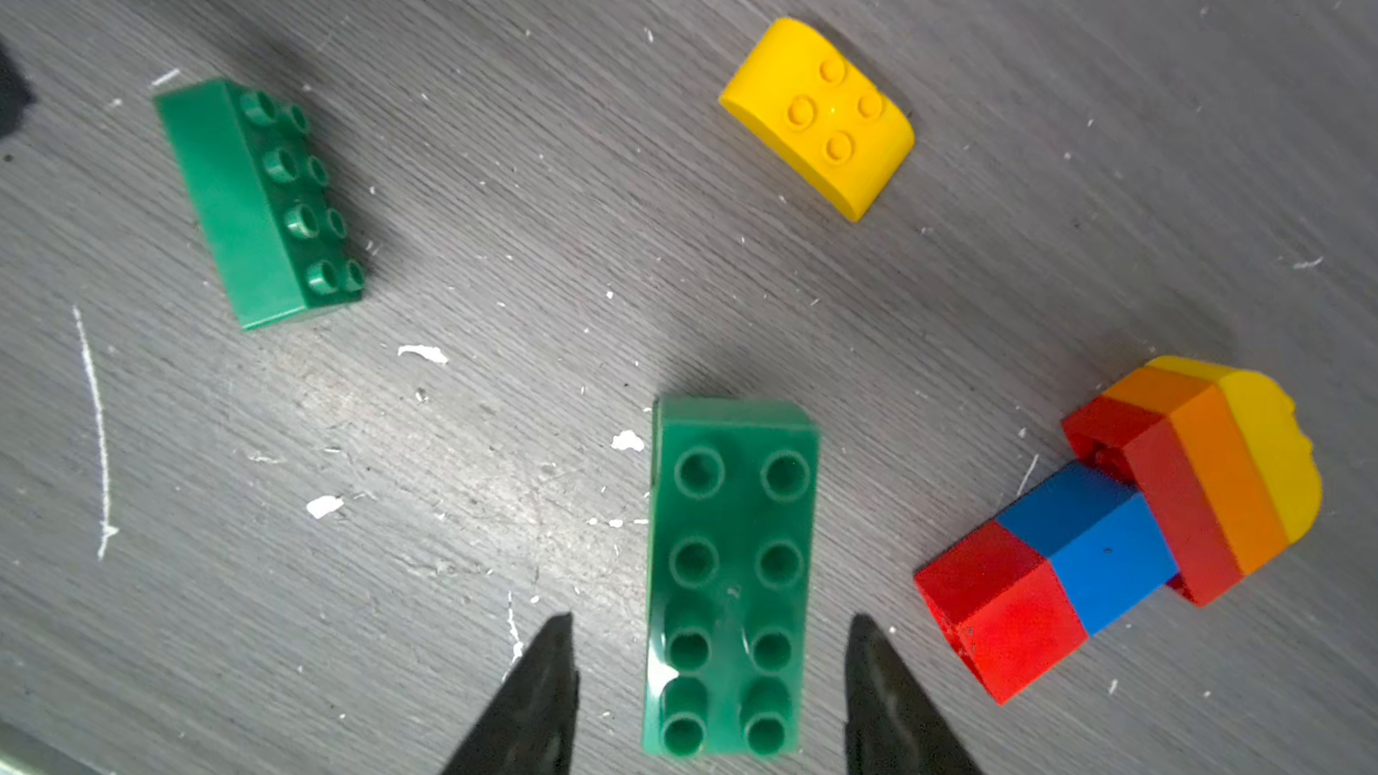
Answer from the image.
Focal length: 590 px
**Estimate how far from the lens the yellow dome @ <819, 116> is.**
184 mm

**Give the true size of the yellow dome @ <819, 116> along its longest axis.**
59 mm

